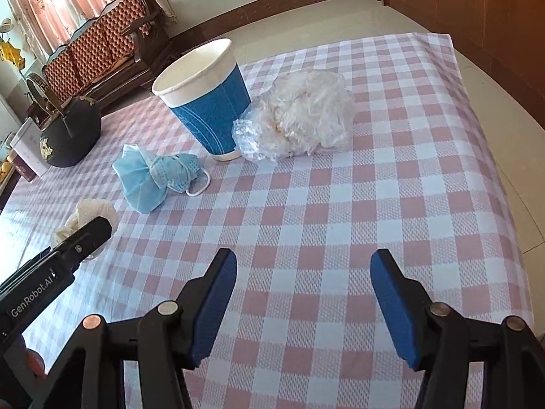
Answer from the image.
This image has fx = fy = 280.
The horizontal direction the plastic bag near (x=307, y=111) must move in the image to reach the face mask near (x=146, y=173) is left.
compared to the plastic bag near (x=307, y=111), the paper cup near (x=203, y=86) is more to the left in this shot.
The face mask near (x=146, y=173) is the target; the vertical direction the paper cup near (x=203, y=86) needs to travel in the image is down.
